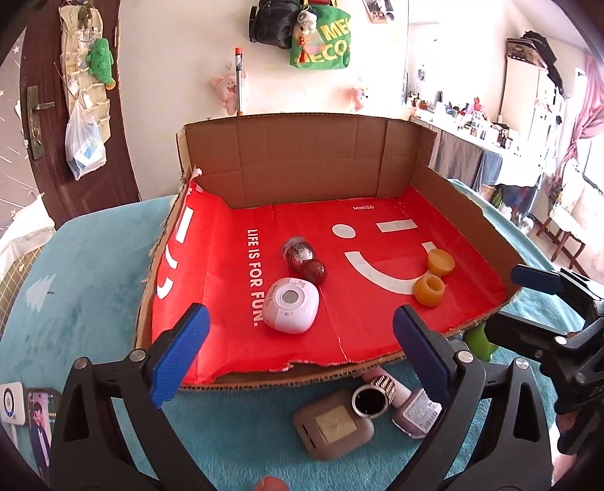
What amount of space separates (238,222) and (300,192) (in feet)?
0.341

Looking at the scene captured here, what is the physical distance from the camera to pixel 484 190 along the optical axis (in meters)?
1.492

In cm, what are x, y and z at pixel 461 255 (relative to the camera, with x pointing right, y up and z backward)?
(21.6, -1.9, -25.7)

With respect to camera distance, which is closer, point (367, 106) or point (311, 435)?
point (311, 435)

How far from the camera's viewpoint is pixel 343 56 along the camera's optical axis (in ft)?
3.028

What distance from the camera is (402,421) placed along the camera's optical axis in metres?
0.119

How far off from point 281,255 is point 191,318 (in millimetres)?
178

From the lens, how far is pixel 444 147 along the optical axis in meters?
1.123

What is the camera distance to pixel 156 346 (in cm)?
7.0

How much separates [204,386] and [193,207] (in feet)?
0.705

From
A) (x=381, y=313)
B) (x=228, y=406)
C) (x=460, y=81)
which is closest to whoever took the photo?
(x=228, y=406)

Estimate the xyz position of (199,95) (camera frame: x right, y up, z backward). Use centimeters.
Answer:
(-54.2, 79.1, -99.9)

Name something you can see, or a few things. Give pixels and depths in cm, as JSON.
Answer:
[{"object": "grey case", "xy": [334, 429], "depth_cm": 11.7}]

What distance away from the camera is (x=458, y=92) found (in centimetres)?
126.9

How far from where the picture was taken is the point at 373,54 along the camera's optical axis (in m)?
1.038

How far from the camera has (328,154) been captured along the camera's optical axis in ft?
1.031

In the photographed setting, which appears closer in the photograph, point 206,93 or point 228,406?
point 228,406

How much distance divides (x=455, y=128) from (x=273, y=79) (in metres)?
1.315
